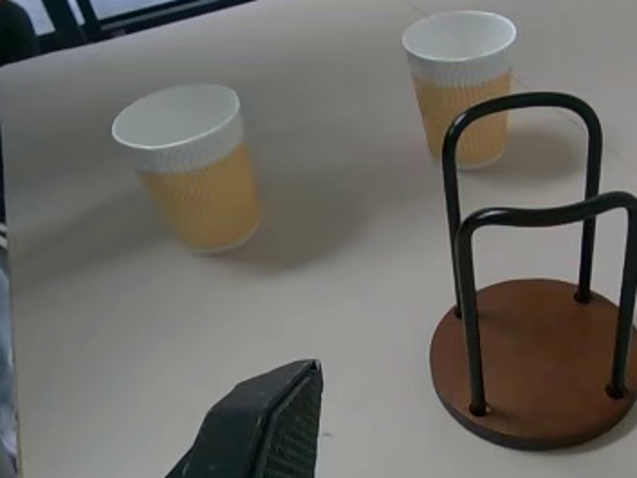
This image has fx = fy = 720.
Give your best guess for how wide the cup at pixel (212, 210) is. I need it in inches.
about 2.3 in
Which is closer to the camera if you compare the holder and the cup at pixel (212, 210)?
the holder
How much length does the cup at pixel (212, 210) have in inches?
about 3.9 in
